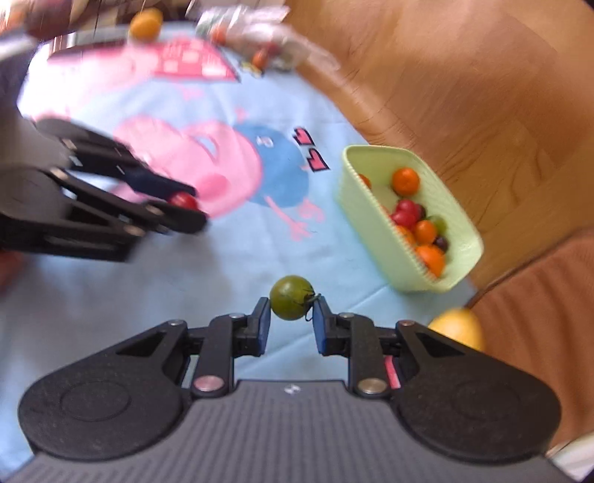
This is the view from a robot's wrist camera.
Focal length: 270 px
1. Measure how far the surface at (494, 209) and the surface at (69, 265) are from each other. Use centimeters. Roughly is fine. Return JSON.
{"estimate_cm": 49}
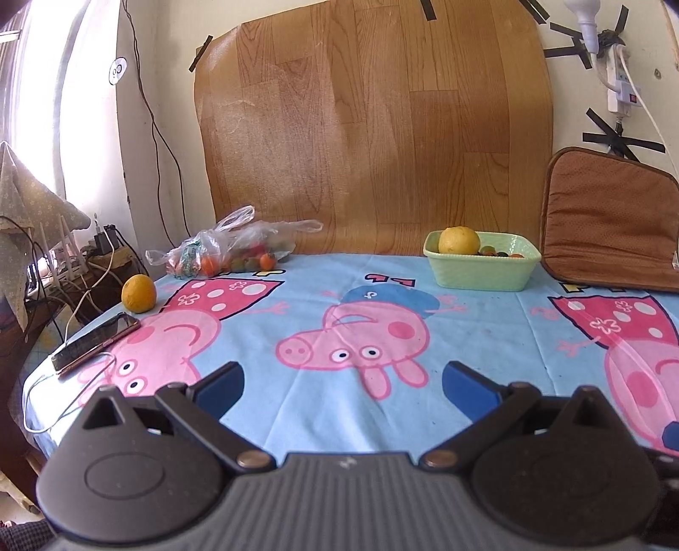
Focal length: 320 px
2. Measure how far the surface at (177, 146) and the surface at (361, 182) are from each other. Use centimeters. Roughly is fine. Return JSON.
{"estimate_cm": 50}
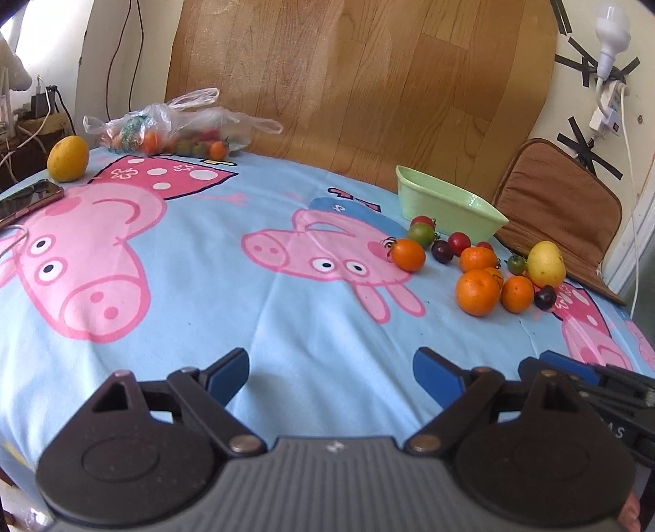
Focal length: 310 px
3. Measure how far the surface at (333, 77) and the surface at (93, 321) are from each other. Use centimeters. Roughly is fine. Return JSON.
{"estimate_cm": 54}
